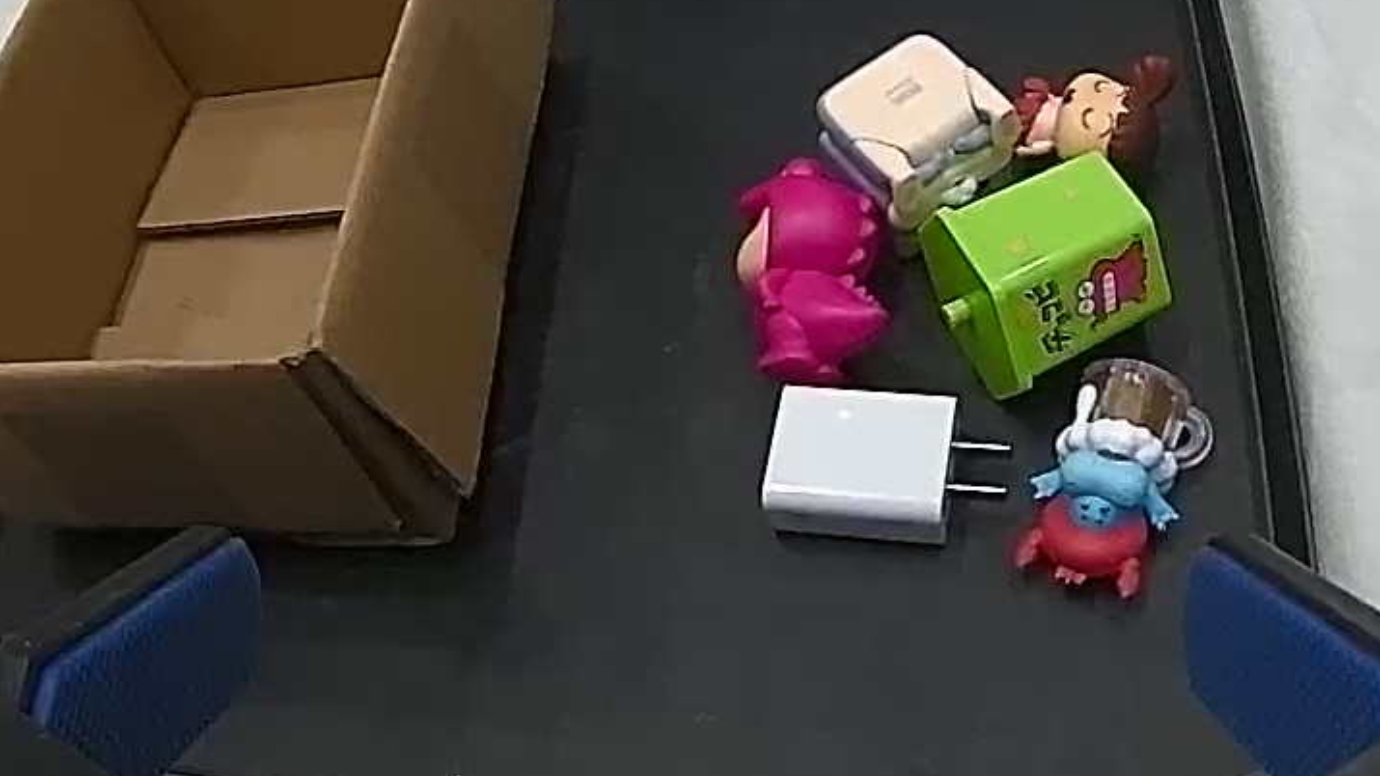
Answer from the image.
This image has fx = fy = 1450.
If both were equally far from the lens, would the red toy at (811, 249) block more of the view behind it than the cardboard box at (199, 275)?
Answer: no
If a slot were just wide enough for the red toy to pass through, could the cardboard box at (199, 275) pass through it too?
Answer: no
